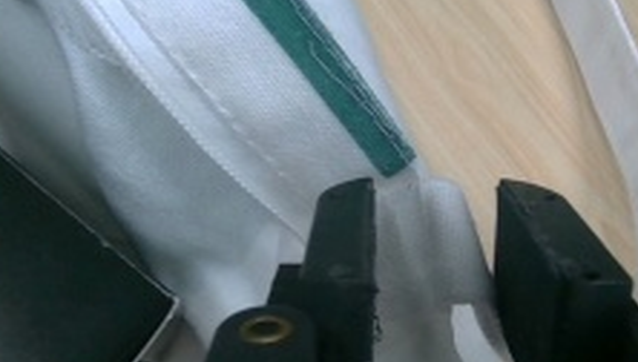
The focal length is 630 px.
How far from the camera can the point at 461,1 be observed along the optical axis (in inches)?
9.20

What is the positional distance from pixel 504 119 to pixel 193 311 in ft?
0.426

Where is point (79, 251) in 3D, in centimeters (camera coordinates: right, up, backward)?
(-4.4, -1.3, -12.1)

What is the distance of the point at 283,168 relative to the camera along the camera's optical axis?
120 millimetres

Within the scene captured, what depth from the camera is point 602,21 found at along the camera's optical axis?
0.222 m

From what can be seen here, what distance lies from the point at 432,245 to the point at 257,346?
32mm

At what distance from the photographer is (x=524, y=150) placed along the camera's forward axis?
0.718 feet

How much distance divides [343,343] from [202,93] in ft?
0.202

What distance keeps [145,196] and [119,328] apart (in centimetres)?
3.2

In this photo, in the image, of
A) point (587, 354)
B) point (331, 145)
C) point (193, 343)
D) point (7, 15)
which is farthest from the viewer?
point (7, 15)

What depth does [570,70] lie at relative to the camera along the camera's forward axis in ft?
0.770

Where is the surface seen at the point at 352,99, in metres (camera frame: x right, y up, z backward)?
(0.006, 0.015, -0.111)

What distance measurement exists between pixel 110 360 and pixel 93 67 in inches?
2.17

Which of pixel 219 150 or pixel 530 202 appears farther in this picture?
pixel 219 150

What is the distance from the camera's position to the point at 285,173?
12.1 centimetres

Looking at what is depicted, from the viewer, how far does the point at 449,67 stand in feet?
0.732

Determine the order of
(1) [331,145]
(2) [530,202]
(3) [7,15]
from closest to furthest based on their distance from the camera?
(2) [530,202]
(1) [331,145]
(3) [7,15]

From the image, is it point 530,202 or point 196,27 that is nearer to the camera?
point 530,202

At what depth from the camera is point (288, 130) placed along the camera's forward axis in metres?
0.116

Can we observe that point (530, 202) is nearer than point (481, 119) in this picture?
Yes

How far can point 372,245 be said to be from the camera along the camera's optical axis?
0.262 feet

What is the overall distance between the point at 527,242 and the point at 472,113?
0.141 meters

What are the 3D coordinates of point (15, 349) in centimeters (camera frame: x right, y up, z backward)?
(-5.3, -3.0, -11.5)
